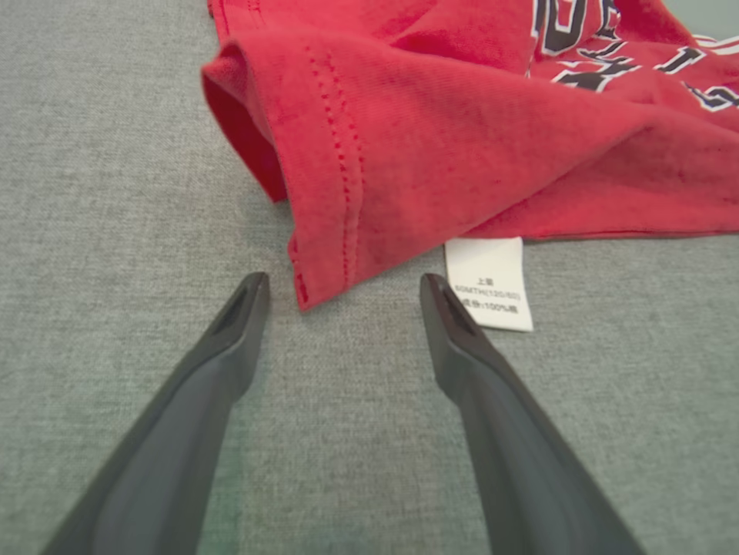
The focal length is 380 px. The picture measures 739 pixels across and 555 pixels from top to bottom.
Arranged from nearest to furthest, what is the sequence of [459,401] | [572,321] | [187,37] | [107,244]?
1. [459,401]
2. [107,244]
3. [572,321]
4. [187,37]

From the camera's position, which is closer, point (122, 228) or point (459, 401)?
point (459, 401)

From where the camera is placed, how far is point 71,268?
0.097 meters

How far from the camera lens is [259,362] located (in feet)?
0.321

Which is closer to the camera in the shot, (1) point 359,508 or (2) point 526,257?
(1) point 359,508

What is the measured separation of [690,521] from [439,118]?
127mm

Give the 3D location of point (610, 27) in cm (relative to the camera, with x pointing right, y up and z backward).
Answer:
(14.1, 14.6, -21.8)

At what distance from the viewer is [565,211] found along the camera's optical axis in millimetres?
139

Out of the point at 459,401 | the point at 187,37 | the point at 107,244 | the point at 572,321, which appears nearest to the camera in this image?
the point at 459,401

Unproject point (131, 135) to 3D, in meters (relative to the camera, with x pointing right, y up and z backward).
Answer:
(-0.085, 0.051, -0.124)

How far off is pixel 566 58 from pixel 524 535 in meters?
0.220

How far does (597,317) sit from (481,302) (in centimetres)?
4.1

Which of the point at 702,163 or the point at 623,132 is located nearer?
the point at 623,132

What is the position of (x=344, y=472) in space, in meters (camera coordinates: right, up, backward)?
(-0.006, -0.047, -0.091)

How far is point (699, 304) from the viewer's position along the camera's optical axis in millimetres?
140

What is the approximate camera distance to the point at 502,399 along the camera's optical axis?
7.0 centimetres

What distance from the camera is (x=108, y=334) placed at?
3.61 inches

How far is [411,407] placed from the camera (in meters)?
0.102

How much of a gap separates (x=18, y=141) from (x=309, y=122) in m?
0.111

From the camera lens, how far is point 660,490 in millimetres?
106

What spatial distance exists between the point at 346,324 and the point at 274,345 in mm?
21

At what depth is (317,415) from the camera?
9.6 cm
